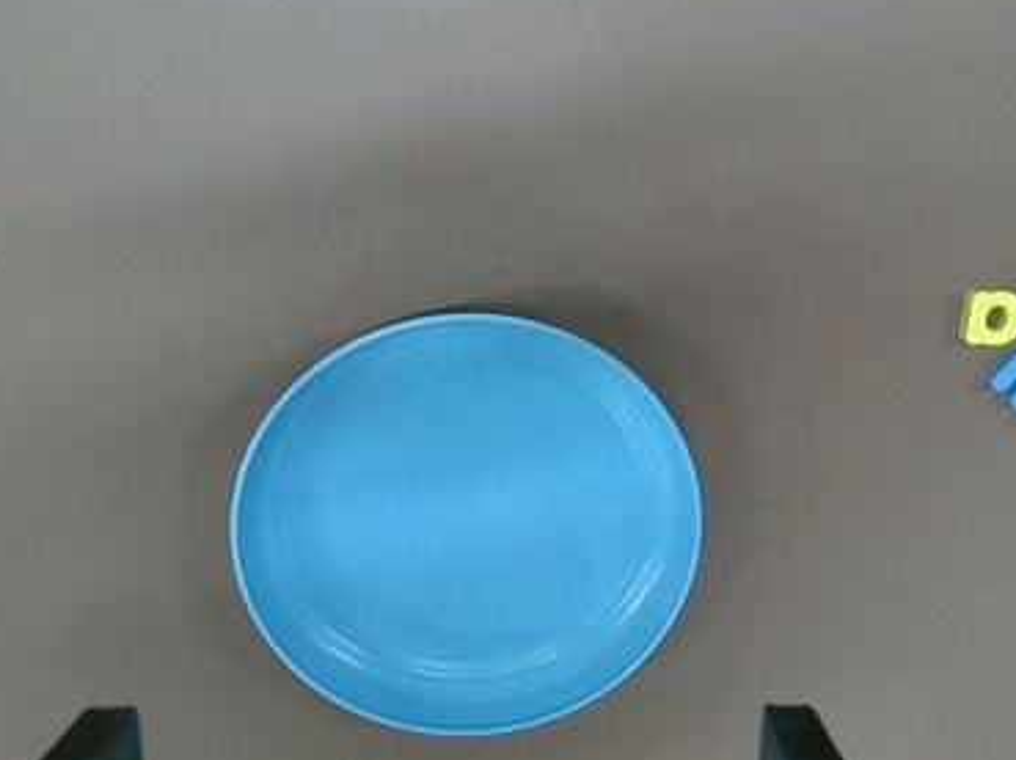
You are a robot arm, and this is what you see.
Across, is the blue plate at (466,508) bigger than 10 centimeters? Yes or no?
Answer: yes
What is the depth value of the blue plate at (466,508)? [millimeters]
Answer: 467
